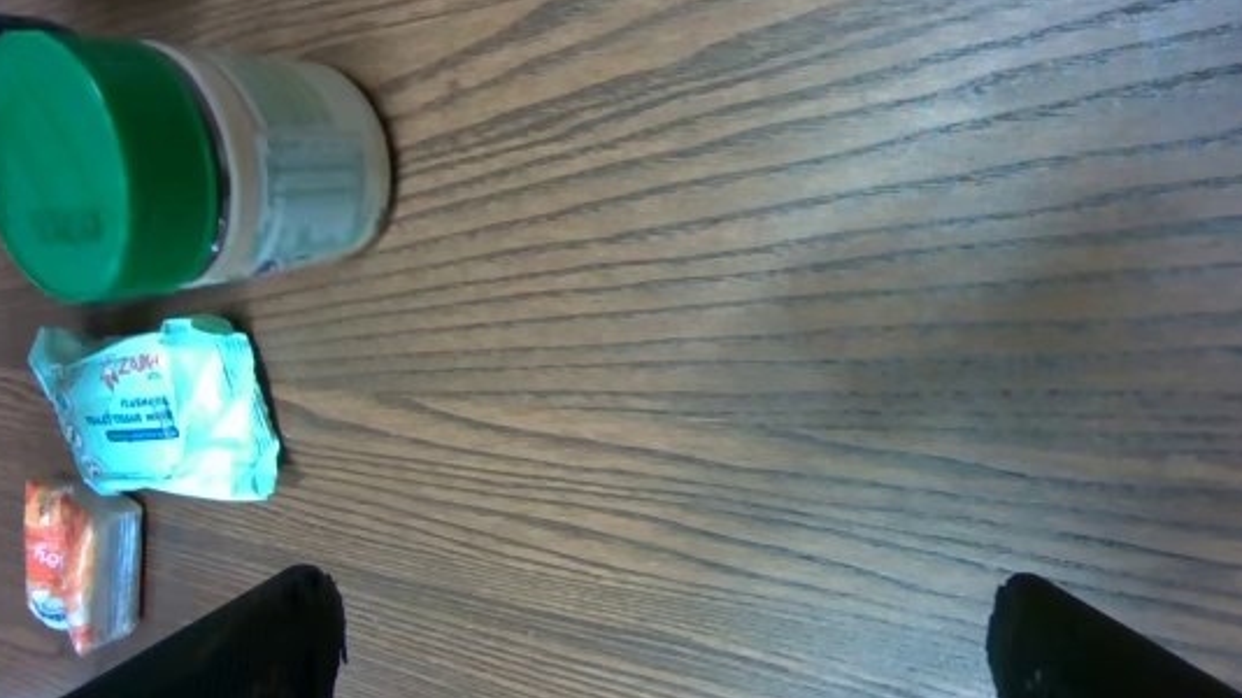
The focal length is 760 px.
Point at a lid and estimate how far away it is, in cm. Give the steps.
Position in the image: (96, 161)
Endpoints: (95, 40), (95, 298)
Size in pixels = 298 - 40 = 258 px
Real size ≈ 6.2 cm
Depth = focal length · real size / size in pixels = 760 · 6.2 / 258 = 18.3 cm
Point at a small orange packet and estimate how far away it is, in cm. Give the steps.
Position in the image: (80, 522)
Endpoints: (26, 568), (138, 568)
Size in pixels = 138 - 26 = 112 px
Real size ≈ 5.0 cm
Depth = focal length · real size / size in pixels = 760 · 5.0 / 112 = 33.9 cm
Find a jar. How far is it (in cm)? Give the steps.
Position in the image: (182, 171)
Endpoints: (164, 293), (190, 52)
Size in pixels = √((190 - 164)² + (293 - 52)²) = 242 px
Real size ≈ 6.2 cm
Depth = focal length · real size / size in pixels = 760 · 6.2 / 242 = 19.5 cm
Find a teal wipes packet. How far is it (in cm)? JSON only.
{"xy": [156, 396], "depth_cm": 28.4}
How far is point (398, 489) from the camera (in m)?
0.27
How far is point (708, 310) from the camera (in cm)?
20.5
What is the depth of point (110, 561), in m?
0.34
